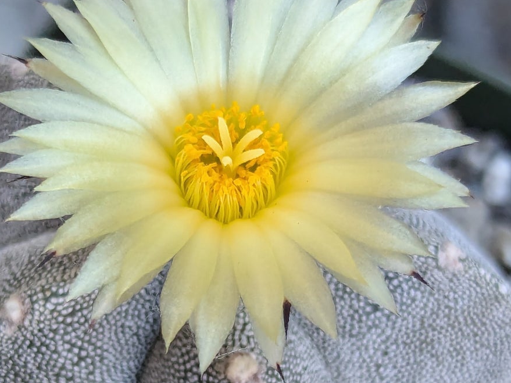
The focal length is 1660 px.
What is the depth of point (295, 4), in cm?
15.5
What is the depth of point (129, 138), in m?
0.15
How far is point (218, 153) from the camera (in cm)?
14.7
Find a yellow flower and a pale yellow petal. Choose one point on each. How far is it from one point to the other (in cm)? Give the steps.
Yellow flower: at (232, 138), depth ≈ 15.2 cm
Pale yellow petal: at (362, 180), depth ≈ 14.5 cm
Difference in the image plane ≈ 1.2 cm
Depth difference = 15.2 - 14.5 = 0.7 cm
Distance = sqrt(difference in the image plane^2 + depth difference^2) = sqrt(1.2^2 + 0.7^2) = 1.4 cm
